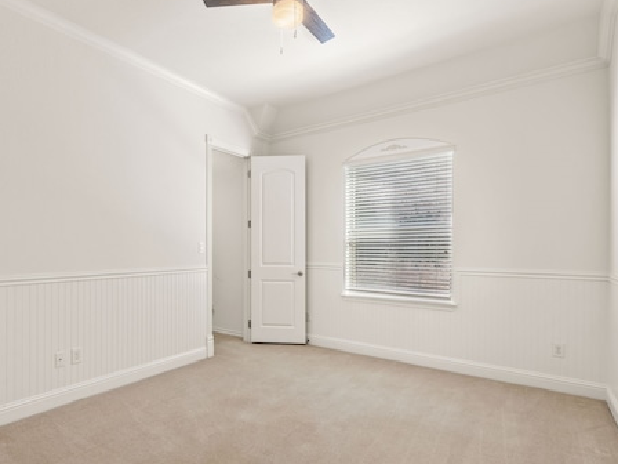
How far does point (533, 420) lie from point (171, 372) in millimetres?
2918

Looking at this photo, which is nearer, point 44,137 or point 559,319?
point 44,137

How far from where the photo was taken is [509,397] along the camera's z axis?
322 centimetres

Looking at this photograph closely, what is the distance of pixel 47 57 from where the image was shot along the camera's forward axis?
2.69 meters

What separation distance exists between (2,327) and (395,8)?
11.5 feet

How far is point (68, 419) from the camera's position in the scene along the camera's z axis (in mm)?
2428

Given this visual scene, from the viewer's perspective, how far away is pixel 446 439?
245 centimetres

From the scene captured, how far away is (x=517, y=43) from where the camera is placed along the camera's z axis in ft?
11.7

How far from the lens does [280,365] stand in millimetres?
3827

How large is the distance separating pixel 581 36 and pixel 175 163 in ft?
11.5

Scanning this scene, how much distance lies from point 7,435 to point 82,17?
2.93 metres

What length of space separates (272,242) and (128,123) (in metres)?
2.11

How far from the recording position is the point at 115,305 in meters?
3.08

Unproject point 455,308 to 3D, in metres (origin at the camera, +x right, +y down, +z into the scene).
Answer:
(1.37, 0.74, 3.85)

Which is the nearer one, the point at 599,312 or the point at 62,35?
the point at 62,35

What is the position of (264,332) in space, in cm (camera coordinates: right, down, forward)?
(-57, 124, 465)

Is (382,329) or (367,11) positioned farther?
(382,329)

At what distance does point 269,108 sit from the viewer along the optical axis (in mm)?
4752

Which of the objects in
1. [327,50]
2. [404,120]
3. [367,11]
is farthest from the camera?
[404,120]

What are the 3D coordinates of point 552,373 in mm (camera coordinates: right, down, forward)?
(1985, 1182, 3405)

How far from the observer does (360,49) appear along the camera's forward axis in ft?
11.5

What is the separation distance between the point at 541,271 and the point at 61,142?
399 cm

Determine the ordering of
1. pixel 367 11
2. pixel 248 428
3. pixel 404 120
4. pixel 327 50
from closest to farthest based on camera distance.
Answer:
pixel 248 428, pixel 367 11, pixel 327 50, pixel 404 120
